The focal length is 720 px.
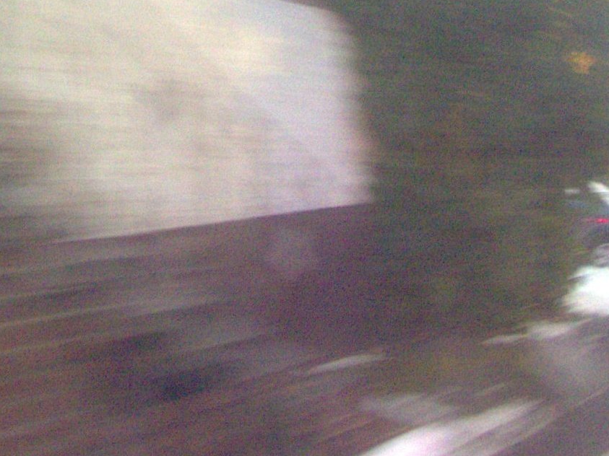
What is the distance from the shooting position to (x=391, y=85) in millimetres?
5353

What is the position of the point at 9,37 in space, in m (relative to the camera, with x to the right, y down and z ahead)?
(-1.48, -0.92, 3.41)

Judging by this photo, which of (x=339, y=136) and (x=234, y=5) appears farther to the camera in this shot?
(x=339, y=136)

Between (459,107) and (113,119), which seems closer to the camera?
(113,119)

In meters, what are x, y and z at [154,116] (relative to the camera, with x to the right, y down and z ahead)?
(-0.88, -0.63, 4.12)

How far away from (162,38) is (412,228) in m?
2.39

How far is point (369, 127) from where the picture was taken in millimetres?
5423

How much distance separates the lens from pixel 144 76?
4.07 m

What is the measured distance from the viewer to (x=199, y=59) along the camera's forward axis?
4358 millimetres

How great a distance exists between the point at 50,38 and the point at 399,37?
2700 millimetres

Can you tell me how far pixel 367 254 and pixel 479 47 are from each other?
1.72 m

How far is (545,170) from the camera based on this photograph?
245 inches

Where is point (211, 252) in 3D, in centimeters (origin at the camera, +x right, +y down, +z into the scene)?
(-57, 14, 438)

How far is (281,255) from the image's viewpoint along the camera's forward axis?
4816mm

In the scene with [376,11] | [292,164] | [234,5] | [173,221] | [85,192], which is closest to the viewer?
[85,192]

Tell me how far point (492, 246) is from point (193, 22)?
3.13 metres

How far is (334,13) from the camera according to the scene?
17.1 ft

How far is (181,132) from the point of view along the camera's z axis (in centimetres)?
428

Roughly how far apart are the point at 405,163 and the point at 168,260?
214 centimetres

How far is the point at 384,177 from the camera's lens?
547cm

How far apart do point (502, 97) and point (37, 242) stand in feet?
13.1

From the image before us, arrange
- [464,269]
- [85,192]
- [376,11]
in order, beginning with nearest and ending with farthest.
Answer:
[85,192]
[376,11]
[464,269]
